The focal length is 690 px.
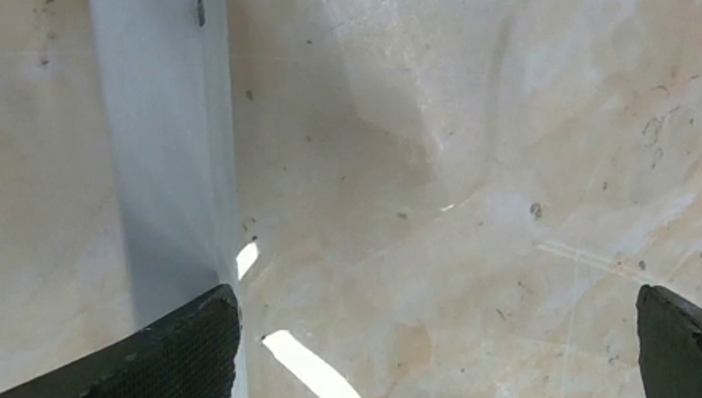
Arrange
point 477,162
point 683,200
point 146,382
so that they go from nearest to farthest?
point 146,382
point 477,162
point 683,200

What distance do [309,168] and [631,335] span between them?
14.7cm

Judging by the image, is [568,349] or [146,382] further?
[568,349]

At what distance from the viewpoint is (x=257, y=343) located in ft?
0.63

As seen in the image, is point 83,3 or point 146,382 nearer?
point 146,382

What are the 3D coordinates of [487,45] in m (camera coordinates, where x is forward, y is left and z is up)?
(0.175, -0.035, 0.040)

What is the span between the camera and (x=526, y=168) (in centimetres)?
19.6

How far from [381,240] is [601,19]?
0.282 feet

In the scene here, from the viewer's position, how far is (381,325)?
0.668 feet

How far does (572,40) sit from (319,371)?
119 mm

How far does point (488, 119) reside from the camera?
185 millimetres

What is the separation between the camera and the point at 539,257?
0.697 ft

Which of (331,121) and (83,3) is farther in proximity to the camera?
(331,121)

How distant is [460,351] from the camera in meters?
0.22

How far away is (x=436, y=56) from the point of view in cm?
17.2

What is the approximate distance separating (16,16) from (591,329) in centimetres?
19.5

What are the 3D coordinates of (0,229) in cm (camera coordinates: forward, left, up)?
(15.8, 7.5, -0.7)

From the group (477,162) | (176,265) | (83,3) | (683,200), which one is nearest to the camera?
(83,3)

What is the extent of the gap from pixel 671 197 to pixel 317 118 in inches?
5.04

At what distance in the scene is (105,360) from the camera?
0.10 meters

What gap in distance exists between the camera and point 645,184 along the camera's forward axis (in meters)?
0.21

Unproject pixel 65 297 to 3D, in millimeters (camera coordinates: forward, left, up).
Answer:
(169, 66, -23)
